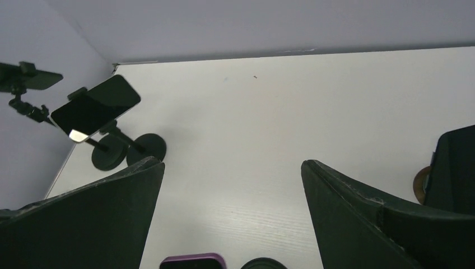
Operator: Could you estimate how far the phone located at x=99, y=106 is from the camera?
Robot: approx. 17.6 in
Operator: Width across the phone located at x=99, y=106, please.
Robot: approx. 2.7 in
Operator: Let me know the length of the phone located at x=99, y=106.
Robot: approx. 5.6 in
